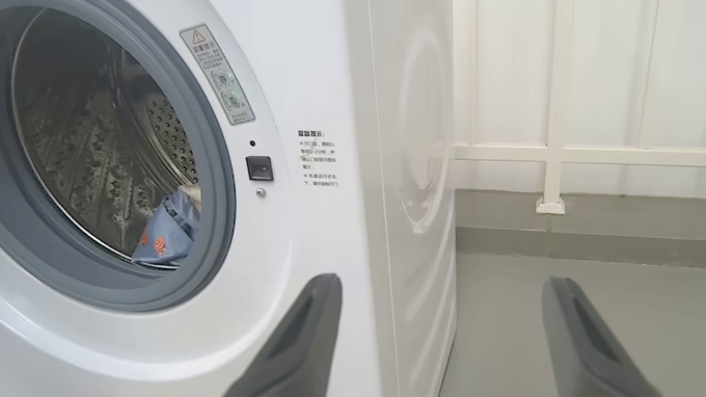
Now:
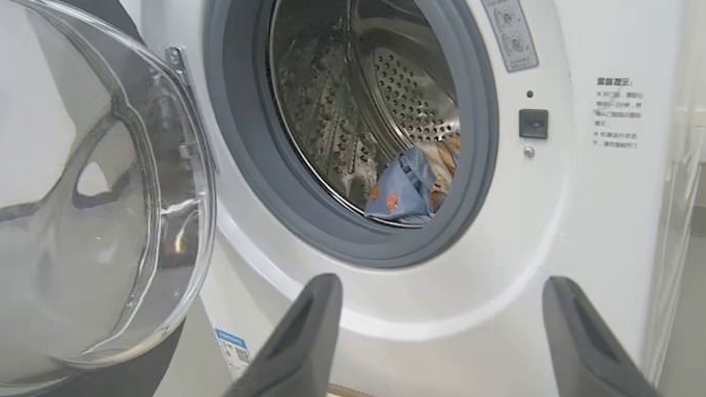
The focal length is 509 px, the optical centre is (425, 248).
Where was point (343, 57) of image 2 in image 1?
[111, 103]
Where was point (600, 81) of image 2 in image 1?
[300, 133]
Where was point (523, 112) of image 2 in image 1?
[250, 159]
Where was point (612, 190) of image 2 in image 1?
[326, 222]
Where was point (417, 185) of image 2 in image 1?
[186, 227]
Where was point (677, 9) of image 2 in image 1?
[345, 78]
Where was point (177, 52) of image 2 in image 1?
out of view
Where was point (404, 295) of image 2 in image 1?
[172, 335]
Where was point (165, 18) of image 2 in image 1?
out of view
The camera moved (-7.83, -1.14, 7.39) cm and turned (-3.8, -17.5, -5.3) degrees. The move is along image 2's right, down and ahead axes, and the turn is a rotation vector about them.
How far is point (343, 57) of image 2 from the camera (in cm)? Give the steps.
In image 1: (111, 103)
Lens distortion: small
Without the rotation = (111, 103) rotated by (3.8, 17.5, 5.3) degrees = (306, 67)
Parallax in x = 306 - 343 = -37 px
Pixels from centre = 306 - 425 = -119 px
Depth = (focal length × move right - pixels from centre × move ahead) / parallax = (509 × (-7.83) - (-119) × 7.39) / (-37) = (-3985.47 - (-879.41)) / (-37) = -3106.06 / (-37) = 83.9 cm
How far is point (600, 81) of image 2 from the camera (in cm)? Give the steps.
In image 1: (300, 133)
Lens distortion: small
Without the rotation = (300, 133) rotated by (3.8, 17.5, 5.3) degrees = (470, 96)
Parallax in x = 470 - 600 = -130 px
Pixels from centre = 470 - 425 = 45 px
Depth = (focal length × move right - pixels from centre × move ahead) / parallax = (509 × (-7.83) - 45 × 7.39) / (-130) = (-3985.47 - 332.55) / (-130) = -4318.02 / (-130) = 33.2 cm
